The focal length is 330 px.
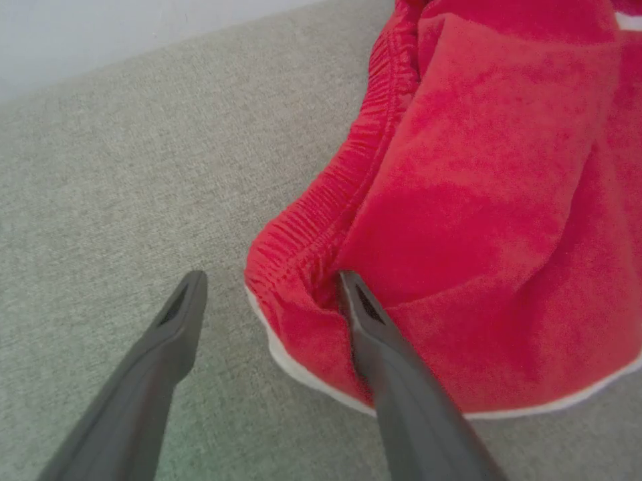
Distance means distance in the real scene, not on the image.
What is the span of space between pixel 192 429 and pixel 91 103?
6.43 inches

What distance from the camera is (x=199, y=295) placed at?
0.09 metres

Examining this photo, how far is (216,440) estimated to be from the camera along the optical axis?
0.09 meters

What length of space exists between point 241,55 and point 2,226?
14.5cm

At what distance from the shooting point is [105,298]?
0.10 m

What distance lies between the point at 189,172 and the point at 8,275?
0.08m

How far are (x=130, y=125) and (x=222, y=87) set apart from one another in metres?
0.05

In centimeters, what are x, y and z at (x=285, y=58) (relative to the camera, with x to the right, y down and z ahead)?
(-2.0, -10.1, 18.2)

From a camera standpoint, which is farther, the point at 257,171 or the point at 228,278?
the point at 257,171

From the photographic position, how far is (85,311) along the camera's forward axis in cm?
10.1

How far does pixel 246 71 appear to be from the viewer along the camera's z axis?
174mm

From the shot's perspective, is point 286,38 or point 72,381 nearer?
point 72,381

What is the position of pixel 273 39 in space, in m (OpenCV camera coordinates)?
(-0.028, -0.118, 0.193)

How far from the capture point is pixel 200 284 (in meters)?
0.09

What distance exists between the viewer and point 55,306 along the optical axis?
0.10 meters

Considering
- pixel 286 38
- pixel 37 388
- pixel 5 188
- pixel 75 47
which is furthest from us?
pixel 75 47

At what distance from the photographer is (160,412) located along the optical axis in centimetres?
6.4

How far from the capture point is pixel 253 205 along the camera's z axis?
13.0 centimetres

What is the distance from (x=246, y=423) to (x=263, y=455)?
0.01 meters

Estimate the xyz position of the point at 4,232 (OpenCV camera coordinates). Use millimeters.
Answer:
(-125, -4, 114)

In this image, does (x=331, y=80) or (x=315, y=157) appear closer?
(x=315, y=157)

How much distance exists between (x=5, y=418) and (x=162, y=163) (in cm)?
10.6

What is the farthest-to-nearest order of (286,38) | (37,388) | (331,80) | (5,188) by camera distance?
(286,38) > (331,80) > (5,188) > (37,388)
